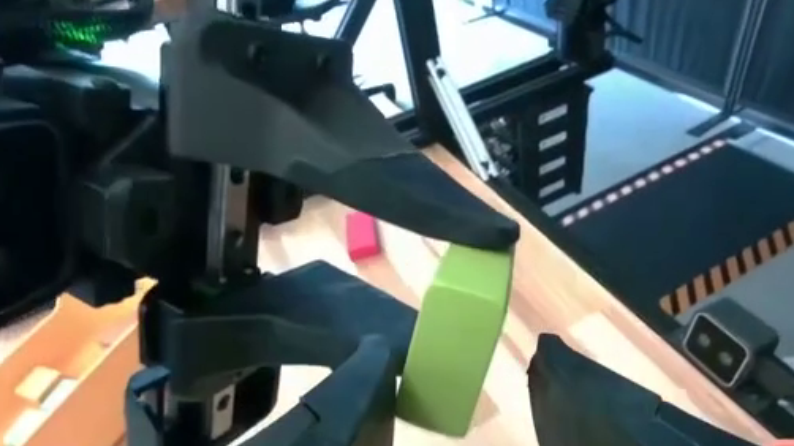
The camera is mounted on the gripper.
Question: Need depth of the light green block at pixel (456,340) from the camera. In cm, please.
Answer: about 9 centimeters

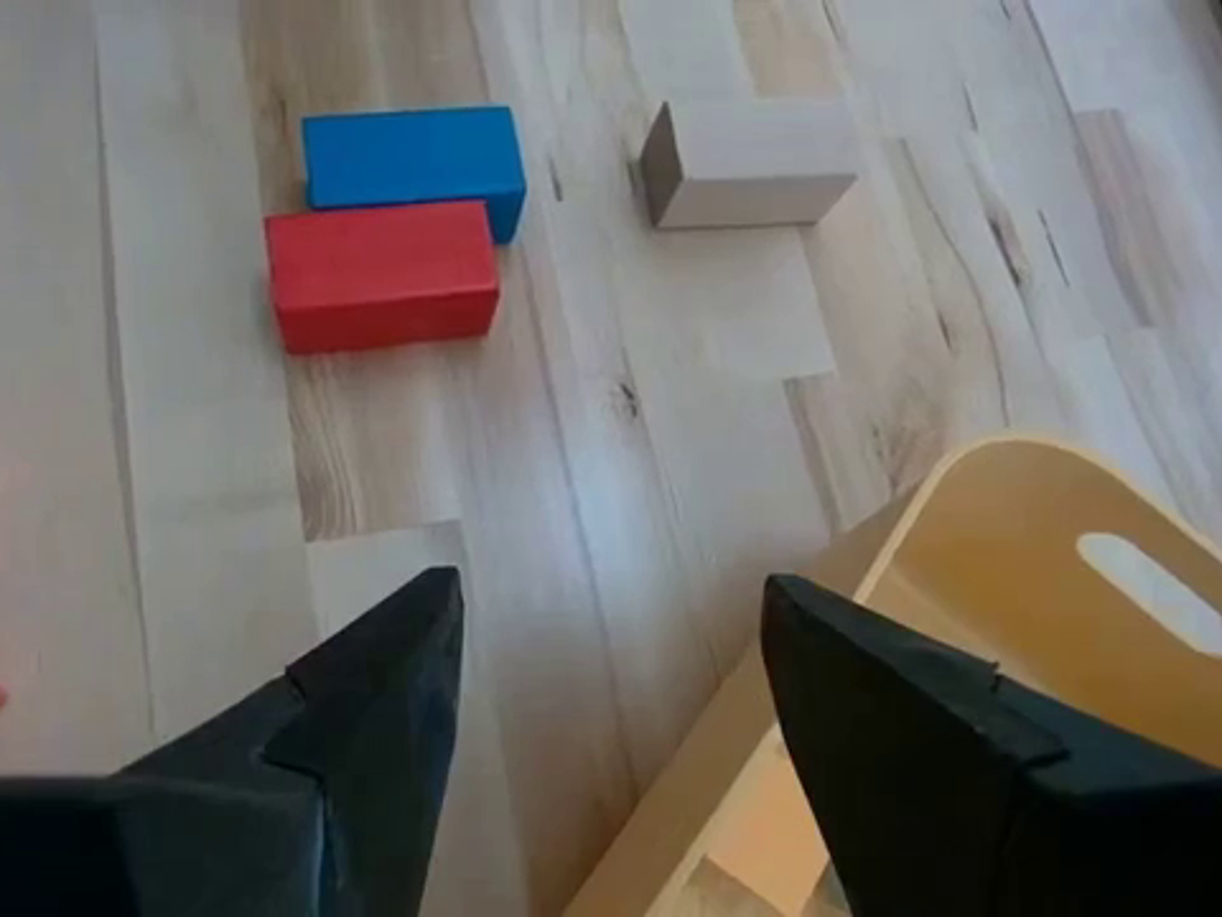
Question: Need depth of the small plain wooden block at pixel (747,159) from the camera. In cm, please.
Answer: about 25 centimeters

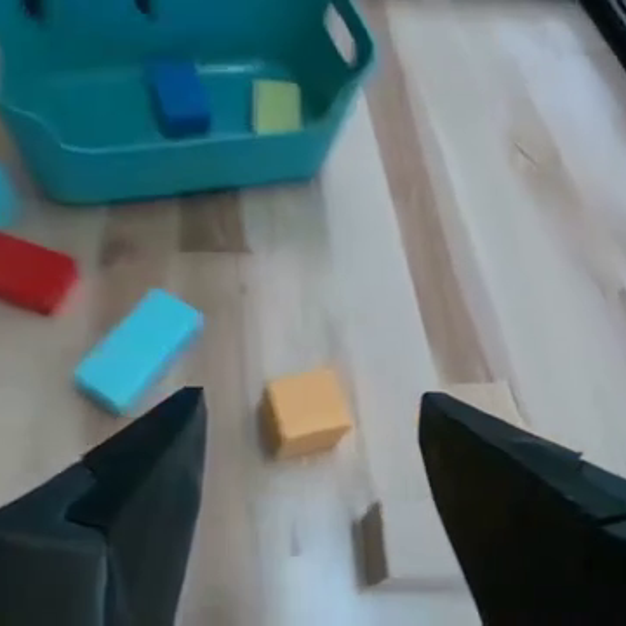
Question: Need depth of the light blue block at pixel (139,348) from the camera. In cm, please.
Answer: about 26 centimeters

